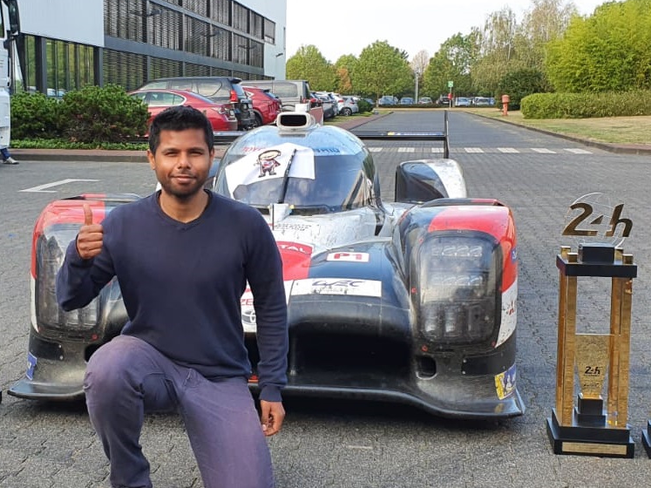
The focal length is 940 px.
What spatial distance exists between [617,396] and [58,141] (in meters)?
19.0

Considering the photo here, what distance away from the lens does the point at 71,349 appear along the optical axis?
4456 millimetres

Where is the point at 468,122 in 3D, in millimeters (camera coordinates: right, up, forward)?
(8007, 6818, 52811)

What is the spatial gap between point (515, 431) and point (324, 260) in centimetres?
125

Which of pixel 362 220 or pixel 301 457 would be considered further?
pixel 362 220

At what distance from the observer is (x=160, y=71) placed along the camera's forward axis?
4557 cm

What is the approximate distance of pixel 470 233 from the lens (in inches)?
175

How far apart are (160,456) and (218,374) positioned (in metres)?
0.75

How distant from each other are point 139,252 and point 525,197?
11322 millimetres

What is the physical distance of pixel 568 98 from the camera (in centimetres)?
5013

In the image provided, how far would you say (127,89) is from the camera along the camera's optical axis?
3955 cm

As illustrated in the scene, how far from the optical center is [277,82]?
35.7 m

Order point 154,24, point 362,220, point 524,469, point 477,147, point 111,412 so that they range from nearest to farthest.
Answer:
point 111,412 < point 524,469 < point 362,220 < point 477,147 < point 154,24

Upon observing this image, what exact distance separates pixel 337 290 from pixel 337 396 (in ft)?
1.68

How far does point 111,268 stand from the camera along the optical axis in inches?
136

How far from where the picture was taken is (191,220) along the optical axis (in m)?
3.50

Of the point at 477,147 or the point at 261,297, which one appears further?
the point at 477,147

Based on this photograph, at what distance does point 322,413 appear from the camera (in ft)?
15.2

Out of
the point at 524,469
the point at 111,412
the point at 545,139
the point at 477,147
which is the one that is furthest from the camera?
the point at 545,139

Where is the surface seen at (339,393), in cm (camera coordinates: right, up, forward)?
(6, -67, 419)

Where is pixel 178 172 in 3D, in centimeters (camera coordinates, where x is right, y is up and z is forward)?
(-53, 26, 338)

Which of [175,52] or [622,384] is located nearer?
[622,384]

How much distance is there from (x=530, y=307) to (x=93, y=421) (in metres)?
4.32
